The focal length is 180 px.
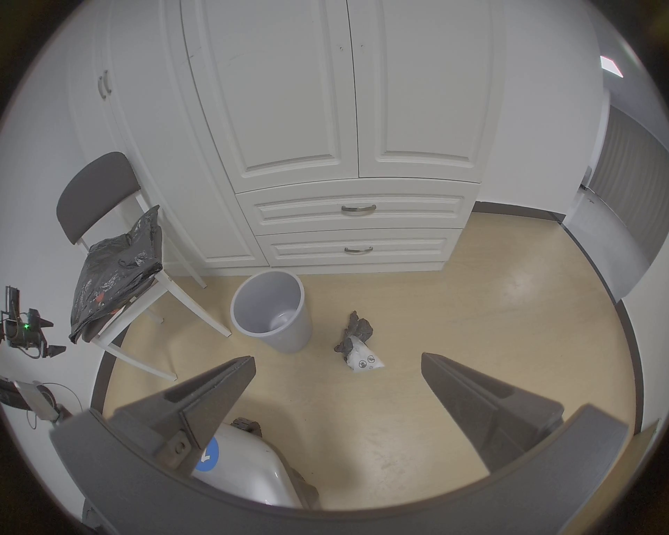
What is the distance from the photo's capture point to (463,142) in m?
0.37

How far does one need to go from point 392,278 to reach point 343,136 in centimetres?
59.8

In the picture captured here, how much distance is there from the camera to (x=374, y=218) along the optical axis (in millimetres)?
584

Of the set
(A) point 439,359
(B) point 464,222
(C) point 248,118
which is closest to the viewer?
(A) point 439,359

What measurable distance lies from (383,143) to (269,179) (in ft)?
1.11

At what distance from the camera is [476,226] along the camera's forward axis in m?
0.98

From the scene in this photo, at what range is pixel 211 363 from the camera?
592 mm

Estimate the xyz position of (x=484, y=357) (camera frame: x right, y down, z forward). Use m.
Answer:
(0.558, 0.335, 0.508)

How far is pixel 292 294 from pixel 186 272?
795 millimetres

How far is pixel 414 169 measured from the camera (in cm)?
44.9

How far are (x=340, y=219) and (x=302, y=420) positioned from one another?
0.67 m

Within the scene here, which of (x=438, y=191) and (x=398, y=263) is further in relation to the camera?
(x=398, y=263)

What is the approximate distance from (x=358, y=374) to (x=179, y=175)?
907 millimetres

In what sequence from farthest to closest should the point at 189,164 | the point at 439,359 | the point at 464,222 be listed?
1. the point at 464,222
2. the point at 189,164
3. the point at 439,359

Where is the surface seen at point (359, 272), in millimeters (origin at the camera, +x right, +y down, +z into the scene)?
(114, 22, 815)

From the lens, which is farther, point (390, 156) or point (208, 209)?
point (208, 209)

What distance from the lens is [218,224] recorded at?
618 millimetres

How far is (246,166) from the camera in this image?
0.46 metres

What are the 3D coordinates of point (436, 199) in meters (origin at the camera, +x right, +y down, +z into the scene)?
(0.326, -0.217, 0.510)

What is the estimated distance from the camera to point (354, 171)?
18.52 inches

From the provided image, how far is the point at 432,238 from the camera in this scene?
63.1cm

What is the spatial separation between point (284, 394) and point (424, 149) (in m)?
0.85

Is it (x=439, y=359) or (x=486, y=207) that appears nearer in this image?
(x=439, y=359)
